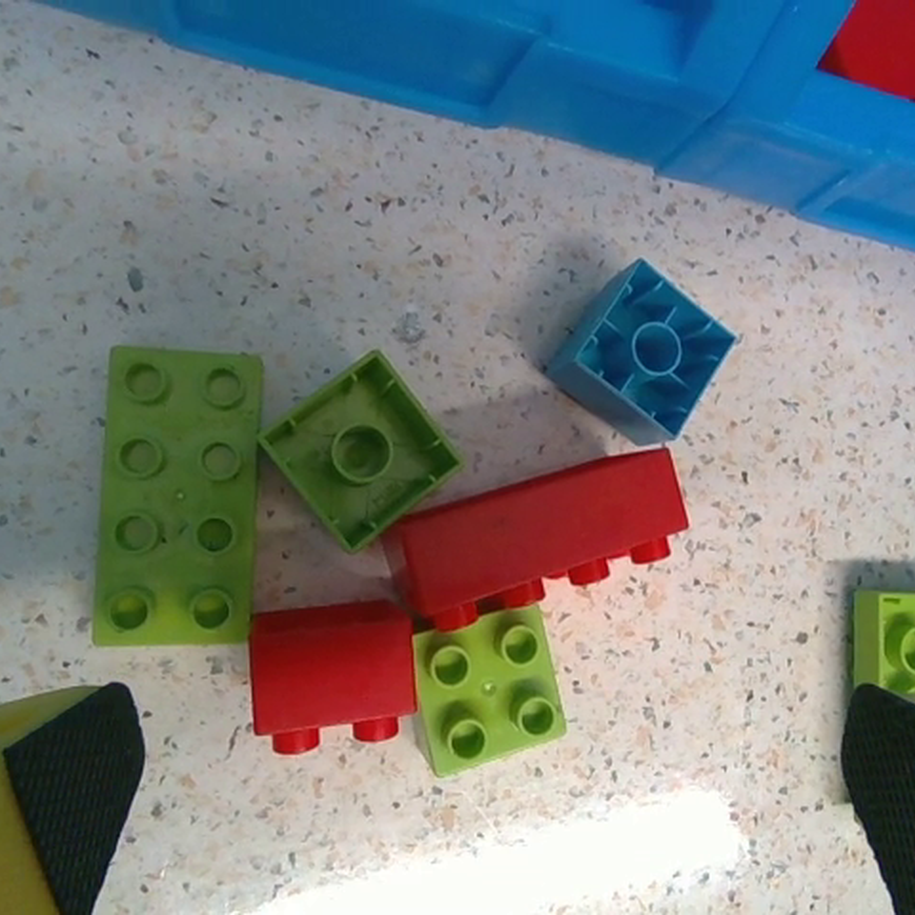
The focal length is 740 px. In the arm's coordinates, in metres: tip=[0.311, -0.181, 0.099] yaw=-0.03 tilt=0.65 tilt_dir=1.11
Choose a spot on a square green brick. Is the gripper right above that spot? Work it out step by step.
Square green brick: pixel (485, 675)
Where the gripper would land: (408, 658)
Offset right in the image ≈ 0.019 m
Offset up in the image ≈ -0.006 m
Image right, in the arm's axes = (cos(yaw), sin(yaw)) = (cos(-0.03), sin(-0.03)) = (1.000, -0.030)
Image up, in the arm's axes = (-sin(yaw), cos(yaw)) = (0.030, 1.000)
Move = offset right × image right + offset up × image up = 0.019 × (1.000, -0.030) + (-0.006) × (0.030, 1.000) = (0.019, -0.007) m
Target = tip + move = (0.311, -0.181) + (0.019, -0.007) = (0.330, -0.188) m
Length of the move = √(0.019² + (-0.007)²) = 0.02025 m
Lined up (within 0.02 m)? 0.02025 ≥ 0.02, so no
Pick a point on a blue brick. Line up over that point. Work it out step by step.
Blue brick: pixel (645, 351)
Where the gripper would land: (408, 658)
Offset right in the image ≈ 0.061 m
Offset up in the image ≈ 0.071 m
Image right, in the arm's axes = (cos(yaw), sin(yaw)) = (cos(-0.03), sin(-0.03)) = (1.000, -0.030)
Image up, in the arm's axes = (-sin(yaw), cos(yaw)) = (0.030, 1.000)
Move = offset right × image right + offset up × image up = 0.061 × (1.000, -0.030) + 0.071 × (0.030, 1.000) = (0.063, 0.069) m
Target = tip + move = (0.311, -0.181) + (0.063, 0.069) = (0.374, -0.112) m
Length of the move = √(0.063² + 0.069²) = 0.093 m
Lined up before the move (within 0.02 m)? 0.093 ≥ 0.02, so no
